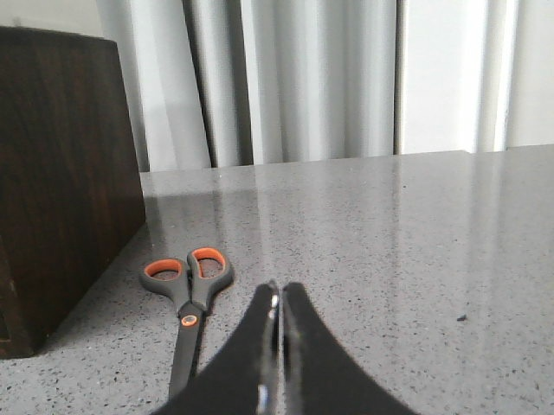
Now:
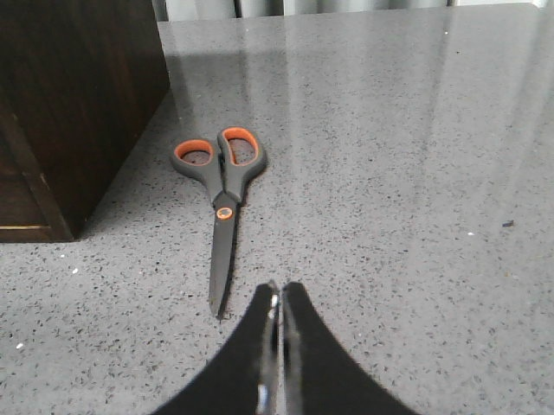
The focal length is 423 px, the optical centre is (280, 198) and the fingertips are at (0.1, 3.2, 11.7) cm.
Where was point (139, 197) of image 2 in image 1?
[105, 313]
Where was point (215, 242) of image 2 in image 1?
[177, 347]
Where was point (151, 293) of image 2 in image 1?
[108, 402]
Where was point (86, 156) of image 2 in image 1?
[57, 272]
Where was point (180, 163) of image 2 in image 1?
[149, 280]
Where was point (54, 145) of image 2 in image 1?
[27, 256]
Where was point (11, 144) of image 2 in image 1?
out of view
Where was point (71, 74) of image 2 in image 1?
[54, 196]
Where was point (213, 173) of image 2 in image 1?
[180, 286]
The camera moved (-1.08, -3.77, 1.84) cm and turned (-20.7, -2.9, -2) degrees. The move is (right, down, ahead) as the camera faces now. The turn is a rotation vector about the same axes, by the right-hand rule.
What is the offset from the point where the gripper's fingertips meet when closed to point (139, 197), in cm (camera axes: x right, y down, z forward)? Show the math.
Match in image 1: (105, 313)
Lens distortion: small
Without the rotation = (105, 313) rotated by (20.7, 2.9, 2) degrees = (133, 151)
Parallax in y = 151 - 197 = -46 px
Pixels from centre = 151 - 198 = -47 px
Depth = (focal length * move down - pixels from centre * move ahead) / parallax = (423 * (-3.77) - (-47) * 1.84) / (-46) = (-1594.71 - (-86.48)) / (-46) = -1508.23 / (-46) = 32.8 cm
Right of the camera = (x - centre x) * depth / focal length = (139 - 280) * 32.8 / 423 = -10.9 cm
Down from the camera = (y - centre y) * depth / focal length = (197 - 198) * 32.8 / 423 = -0.1 cm
From the fingertips = (right, down, depth) - fingertips = (-10.9, -0.1, 32.8) - (0.1, 3.2, 11.7) = (-11.0, -3.3, 21.1) cm
Between the fingers? no
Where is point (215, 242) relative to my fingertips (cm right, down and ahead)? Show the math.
Match in image 1: (177, 347)
Lens distortion: small
Without the rotation = (177, 347) rotated by (20.7, 2.9, 2) degrees = (202, 185)
Parallax in y = 185 - 242 = -57 px
Pixels from centre = 185 - 198 = -13 px
Depth = (focal length * move down - pixels from centre * move ahead) / parallax = (423 * (-3.77) - (-13) * 1.84) / (-57) = (-1594.71 - (-23.92)) / (-57) = -1570.79 / (-57) = 27.6 cm
Right of the camera = (x - centre x) * depth / focal length = (215 - 280) * 27.6 / 423 = -4.2 cm
Down from the camera = (y - centre y) * depth / focal length = (242 - 198) * 27.6 / 423 = 2.9 cm
From the fingertips = (right, down, depth) - fingertips = (-4.2, 2.9, 27.6) - (0.1, 3.2, 11.7) = (-4.3, -0.3, 15.9) cm
Between the fingers? no
